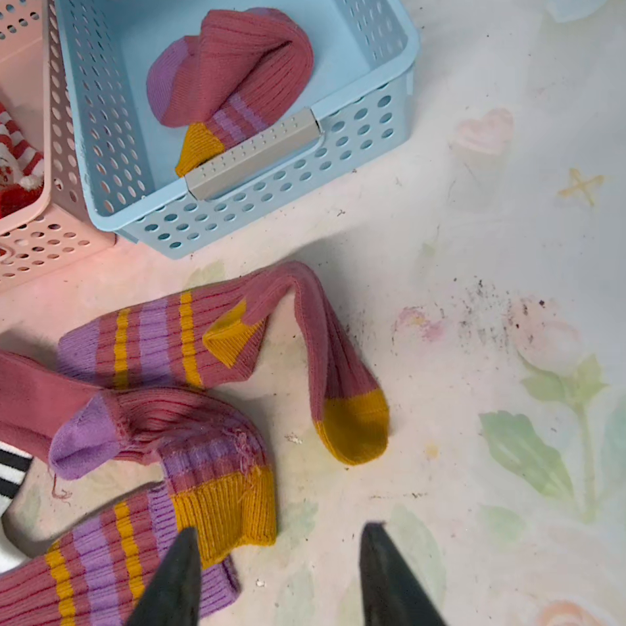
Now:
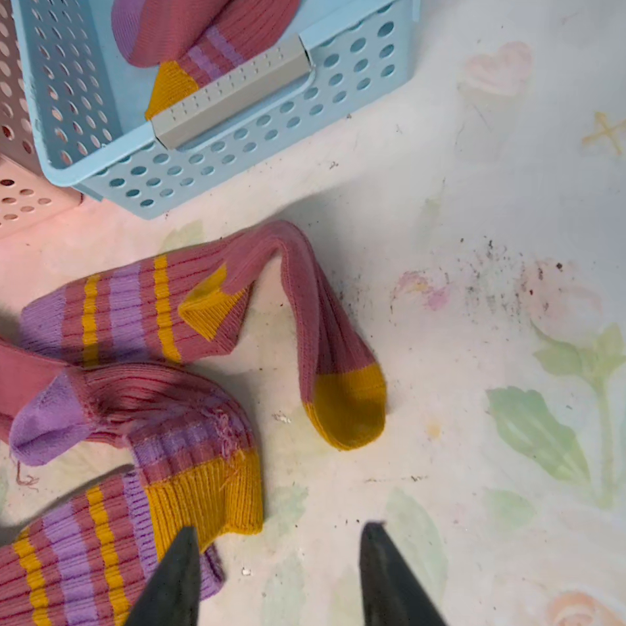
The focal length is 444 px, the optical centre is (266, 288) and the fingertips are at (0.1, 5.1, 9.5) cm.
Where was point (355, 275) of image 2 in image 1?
[360, 310]
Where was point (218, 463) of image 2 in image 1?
[237, 477]
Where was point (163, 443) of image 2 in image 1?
[189, 456]
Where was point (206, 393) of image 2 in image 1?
[225, 415]
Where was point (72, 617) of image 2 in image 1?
out of view
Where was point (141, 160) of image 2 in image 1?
[174, 208]
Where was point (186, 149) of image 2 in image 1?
[212, 200]
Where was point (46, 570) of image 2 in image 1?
[74, 580]
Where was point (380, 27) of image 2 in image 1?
[379, 100]
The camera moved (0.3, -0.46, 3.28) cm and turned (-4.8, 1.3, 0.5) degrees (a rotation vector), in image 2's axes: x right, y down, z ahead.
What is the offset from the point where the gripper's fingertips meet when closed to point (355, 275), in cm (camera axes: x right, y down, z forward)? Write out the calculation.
Match in image 1: (360, 310)
Lens distortion: small
Without the rotation = (360, 310) rotated by (4.8, -1.3, -0.5) degrees = (349, 272)
Disparity in x = 349 - 355 = -6 px, too small to triangulate
Depth by eye ≈ 26.4 cm
Right of the camera = (x - centre x) × depth / focal length = (355 - 266) × 26.4 / 444 = 5.3 cm
Down from the camera = (y - centre y) × depth / focal length = (275 - 288) × 26.4 / 444 = -0.8 cm
Offset = (right, down, depth) - fingertips = (5.3, -0.8, 26.4) - (0.1, 5.1, 9.5) = (5.2, -5.9, 16.9) cm
If I closed now, would that point be between the fingertips? no
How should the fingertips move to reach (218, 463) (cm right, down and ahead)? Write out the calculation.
Match in image 1: (237, 477)
Lens distortion: small, but non-square pixels can throw off triangulation
Depth by eye ≈ 22.9 cm
Right of the camera ≈ -2.5 cm
Down from the camera ≈ 8.4 cm
Offset = (right, down, depth) - fingertips = (-2.5, 8.4, 22.9) - (0.1, 5.1, 9.5) = (-2.6, 3.3, 13.4) cm
If I closed now, would that point be between the fingertips? no
